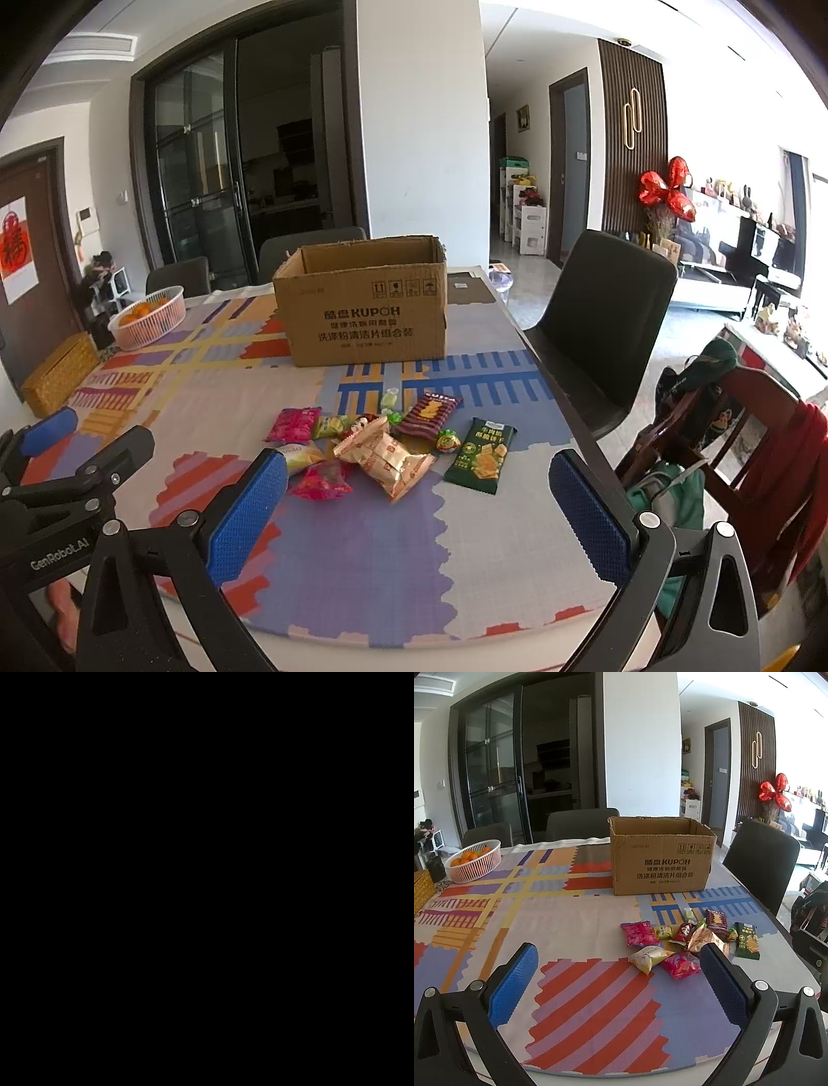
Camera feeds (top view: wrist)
Query: Is the spot at pixel <274, 131> nearer than 600cm to the camera or not? Return a boolean.
Result: True
Query: How far away does the patterned table mat near <363, 559> sit from the point where this was shot? A rough figure will do.
Result: 23cm.
Query: I need the actual distance from the patterned table mat near <363, 559> to the spot at pixel <508, 375>, not the on-screen one. A rough figure will do.
Result: 30cm.
Query: i need the depth for the spot at pixel <403, 143>
A rough figure will do.
Result: 125cm.
Query: Kindly provide the distance between the spot at pixel <308, 548> and the spot at pixel <438, 369>. A rough figure will do.
Result: 29cm.
Query: is the spot at pixel <438, 369> further away than 95cm from cam
Return a boolean.
Result: False
Query: For this photo, is the spot at pixel <379, 212> or the spot at pixel <508, 375> closer to the camera?
Result: The spot at pixel <508, 375>.
Query: Find the distance between the spot at pixel <486, 120> and the camera. A rough figure will do.
Result: 118cm.
